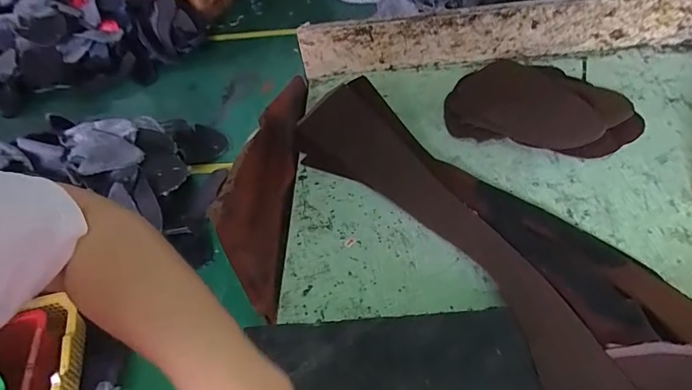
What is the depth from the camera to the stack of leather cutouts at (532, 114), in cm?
49.0
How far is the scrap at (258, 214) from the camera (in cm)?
49.2
